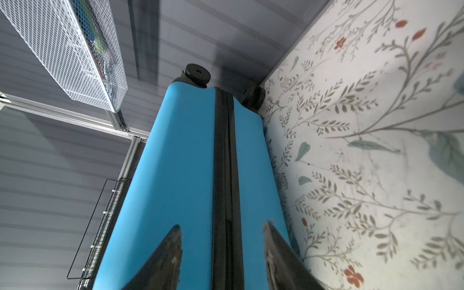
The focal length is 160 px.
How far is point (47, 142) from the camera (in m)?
0.741
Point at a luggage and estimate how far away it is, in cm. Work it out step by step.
Location: (202, 191)
Endpoints: (135, 173), (286, 231)
Apparent size = √((286 − 135)² + (231 − 173)²) = 162 px
Actual size ≈ 19.5 cm
Distance from the camera = focal length × actual size ÷ apparent size = 160 × 19.5 ÷ 162 = 19.3 cm
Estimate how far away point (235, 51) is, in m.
0.395
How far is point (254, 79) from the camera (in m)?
0.463
